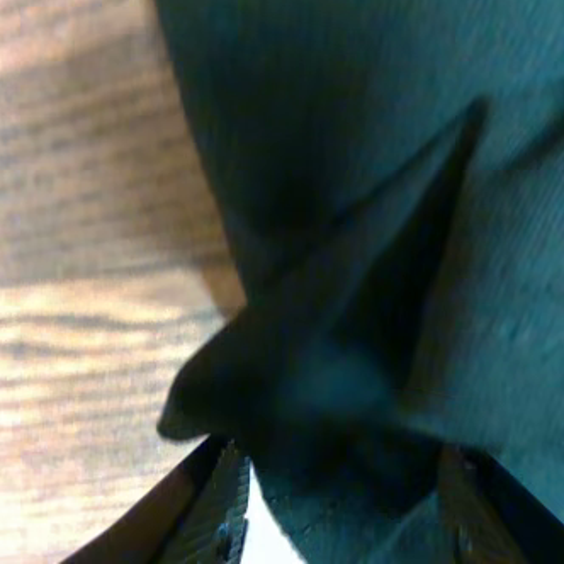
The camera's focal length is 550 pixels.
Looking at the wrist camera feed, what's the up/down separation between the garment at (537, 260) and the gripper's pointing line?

1.0 inches up

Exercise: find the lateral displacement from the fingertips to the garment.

1.5 inches to the right

